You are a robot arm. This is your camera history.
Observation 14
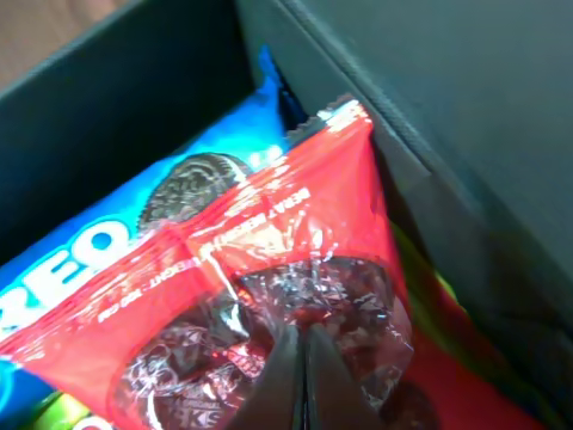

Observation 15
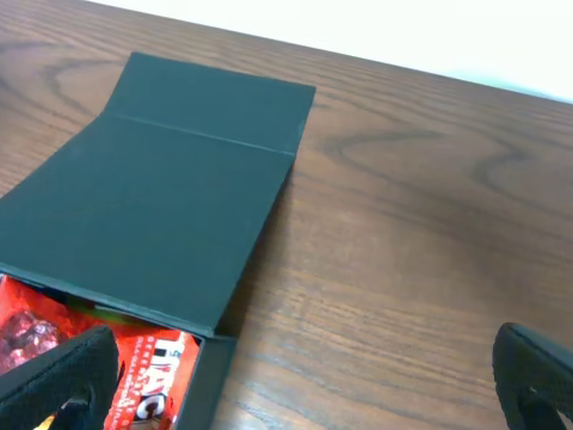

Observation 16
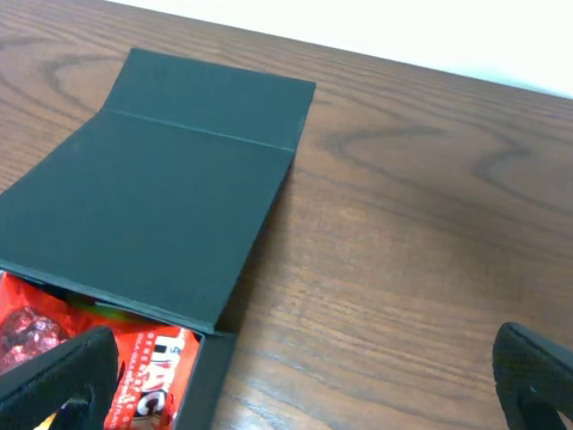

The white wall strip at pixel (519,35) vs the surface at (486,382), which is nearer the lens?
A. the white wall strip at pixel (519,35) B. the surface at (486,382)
B. the surface at (486,382)

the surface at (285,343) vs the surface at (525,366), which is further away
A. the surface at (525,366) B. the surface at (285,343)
B. the surface at (285,343)

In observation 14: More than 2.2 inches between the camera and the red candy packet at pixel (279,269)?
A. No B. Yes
B. Yes

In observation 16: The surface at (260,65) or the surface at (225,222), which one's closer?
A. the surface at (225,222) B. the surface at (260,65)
A. the surface at (225,222)

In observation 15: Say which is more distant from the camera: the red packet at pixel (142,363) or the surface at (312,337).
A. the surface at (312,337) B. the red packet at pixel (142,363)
A. the surface at (312,337)

